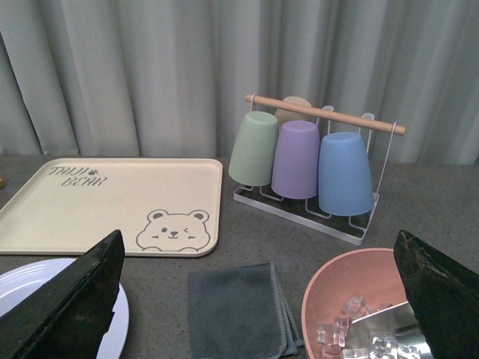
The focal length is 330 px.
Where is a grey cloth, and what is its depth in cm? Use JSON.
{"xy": [240, 318], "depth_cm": 39.3}
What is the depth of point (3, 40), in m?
0.613
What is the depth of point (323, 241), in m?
0.517
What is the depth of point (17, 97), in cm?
69.4
